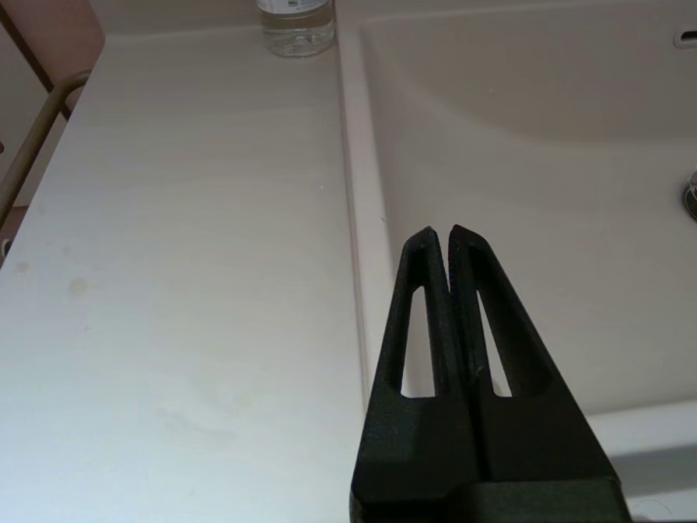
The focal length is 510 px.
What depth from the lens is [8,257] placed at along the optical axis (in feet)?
1.193

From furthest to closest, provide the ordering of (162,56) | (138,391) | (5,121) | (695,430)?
(5,121), (162,56), (138,391), (695,430)

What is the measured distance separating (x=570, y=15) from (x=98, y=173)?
0.386 m

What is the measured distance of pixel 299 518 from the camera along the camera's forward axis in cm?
23.8

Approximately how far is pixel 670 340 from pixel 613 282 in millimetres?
56

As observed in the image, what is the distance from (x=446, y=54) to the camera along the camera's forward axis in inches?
15.74

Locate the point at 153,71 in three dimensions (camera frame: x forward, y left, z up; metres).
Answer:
(0.481, 0.176, 0.174)

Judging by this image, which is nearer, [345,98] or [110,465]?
[110,465]

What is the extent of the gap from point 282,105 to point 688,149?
369 millimetres

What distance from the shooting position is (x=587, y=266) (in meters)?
0.368

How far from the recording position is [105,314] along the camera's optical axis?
0.327 meters

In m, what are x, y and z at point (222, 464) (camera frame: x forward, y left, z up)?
(0.261, 0.063, -0.103)

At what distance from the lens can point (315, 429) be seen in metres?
0.266

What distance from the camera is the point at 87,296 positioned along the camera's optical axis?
0.336 m

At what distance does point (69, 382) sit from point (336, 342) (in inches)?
6.01

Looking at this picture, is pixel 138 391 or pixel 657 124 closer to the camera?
pixel 138 391

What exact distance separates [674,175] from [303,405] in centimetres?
37.8

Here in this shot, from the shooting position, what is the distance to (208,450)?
267mm

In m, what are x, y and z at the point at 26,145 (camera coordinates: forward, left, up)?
(0.483, 0.288, 0.104)

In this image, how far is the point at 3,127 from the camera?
0.619 m

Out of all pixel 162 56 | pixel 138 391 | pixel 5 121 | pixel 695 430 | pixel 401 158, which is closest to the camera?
pixel 695 430

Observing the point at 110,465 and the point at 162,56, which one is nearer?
the point at 110,465

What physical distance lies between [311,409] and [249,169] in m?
0.197
